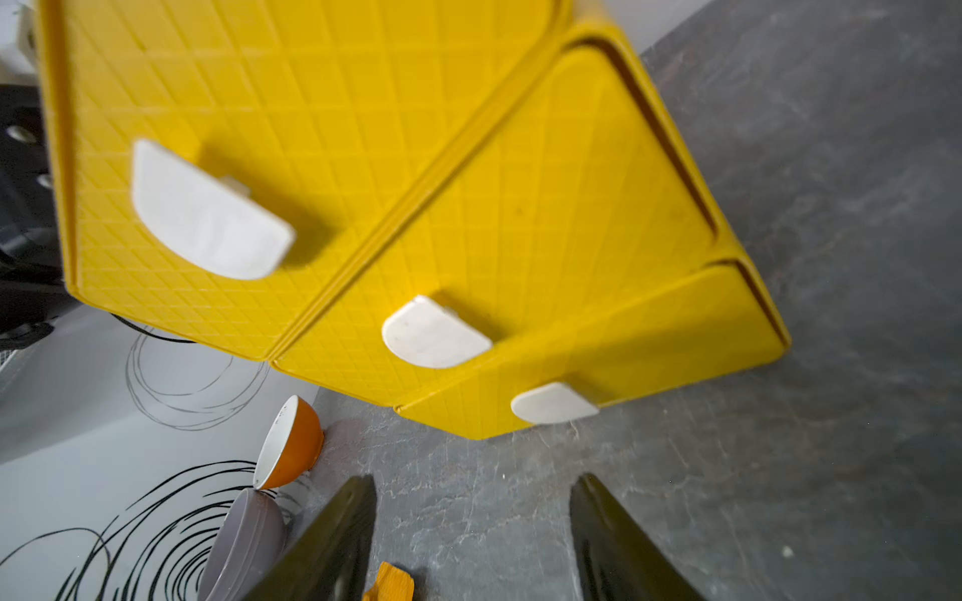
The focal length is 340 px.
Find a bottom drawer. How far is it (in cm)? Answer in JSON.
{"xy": [696, 332], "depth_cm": 12.3}
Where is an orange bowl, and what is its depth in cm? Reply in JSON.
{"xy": [295, 436], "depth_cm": 43.6}
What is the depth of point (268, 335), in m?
0.146
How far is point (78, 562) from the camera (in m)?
0.449
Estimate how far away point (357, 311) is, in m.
0.128
